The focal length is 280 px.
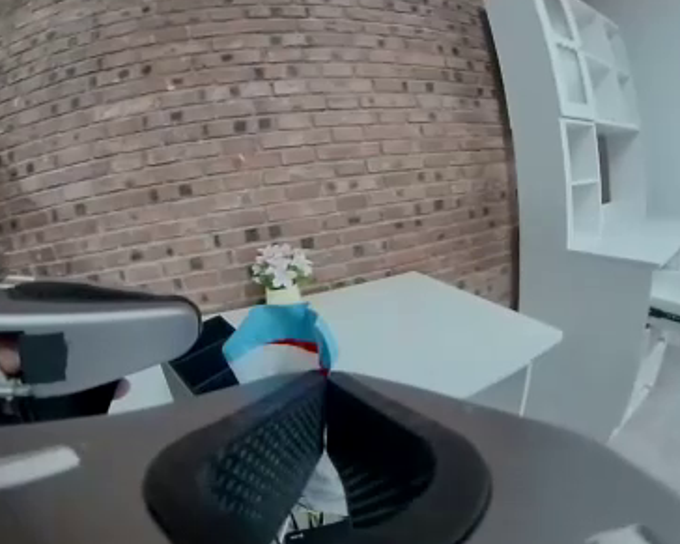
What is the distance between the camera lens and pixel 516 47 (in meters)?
0.828

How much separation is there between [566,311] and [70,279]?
5.938ft

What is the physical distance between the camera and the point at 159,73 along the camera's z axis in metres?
0.653

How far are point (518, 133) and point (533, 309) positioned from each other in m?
0.767

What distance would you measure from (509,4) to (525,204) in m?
0.856

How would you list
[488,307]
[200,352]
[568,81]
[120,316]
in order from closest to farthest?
1. [120,316]
2. [200,352]
3. [488,307]
4. [568,81]

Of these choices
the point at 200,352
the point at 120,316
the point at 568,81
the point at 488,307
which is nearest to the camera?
the point at 120,316

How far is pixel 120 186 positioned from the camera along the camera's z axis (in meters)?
0.701

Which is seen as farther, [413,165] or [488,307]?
[413,165]

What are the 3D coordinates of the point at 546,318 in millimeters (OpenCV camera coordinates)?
(892, 221, 1083)

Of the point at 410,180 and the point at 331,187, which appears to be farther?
the point at 410,180

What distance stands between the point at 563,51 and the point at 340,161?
1021 millimetres

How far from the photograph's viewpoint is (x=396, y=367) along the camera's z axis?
0.518 metres

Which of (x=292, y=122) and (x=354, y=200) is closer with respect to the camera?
(x=292, y=122)

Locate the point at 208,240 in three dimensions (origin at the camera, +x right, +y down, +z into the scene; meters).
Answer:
(-0.410, -0.093, 0.823)

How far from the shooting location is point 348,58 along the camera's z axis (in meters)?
0.816

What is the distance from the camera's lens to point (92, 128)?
627mm

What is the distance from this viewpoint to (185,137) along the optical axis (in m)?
0.730

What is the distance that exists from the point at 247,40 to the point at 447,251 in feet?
3.501

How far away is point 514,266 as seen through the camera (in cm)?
125.3

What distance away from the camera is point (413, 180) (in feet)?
3.249

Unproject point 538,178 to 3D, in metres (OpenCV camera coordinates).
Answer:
(0.803, -0.354, 0.963)

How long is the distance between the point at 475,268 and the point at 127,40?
1.573 metres
